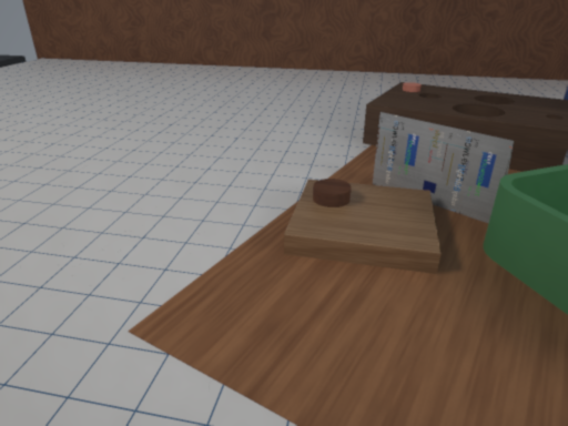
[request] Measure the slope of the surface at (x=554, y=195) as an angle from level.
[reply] 90°
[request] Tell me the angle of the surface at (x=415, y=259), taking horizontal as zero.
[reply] 90°
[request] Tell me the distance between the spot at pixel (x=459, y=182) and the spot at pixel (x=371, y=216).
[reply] 81 mm
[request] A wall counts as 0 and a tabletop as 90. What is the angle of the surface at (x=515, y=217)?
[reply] 0°
